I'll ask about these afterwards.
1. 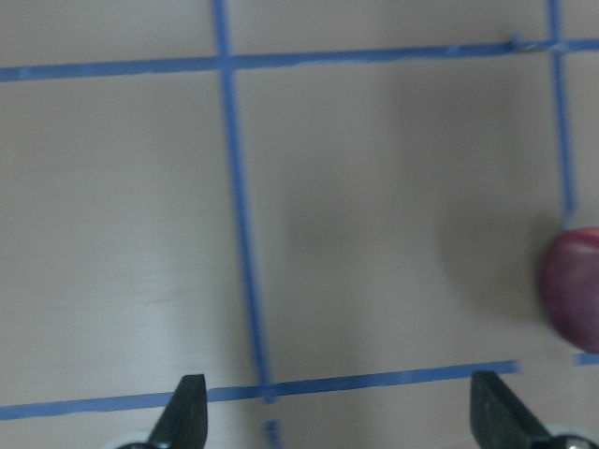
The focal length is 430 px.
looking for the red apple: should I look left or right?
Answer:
Right.
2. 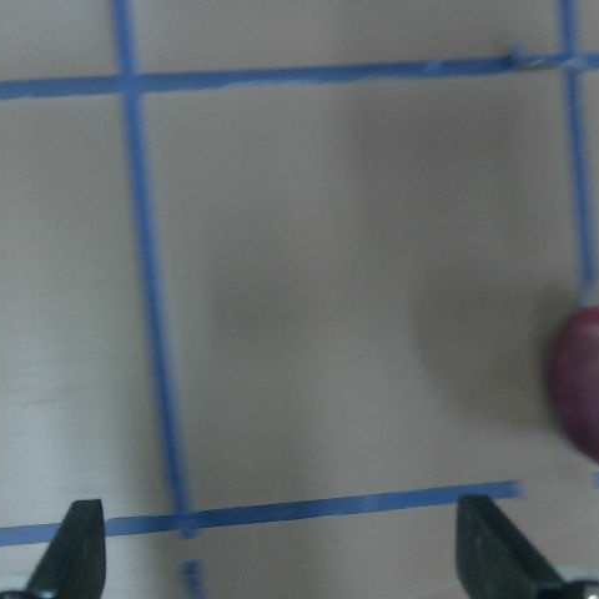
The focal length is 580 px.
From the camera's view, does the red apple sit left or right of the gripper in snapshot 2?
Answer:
Right.
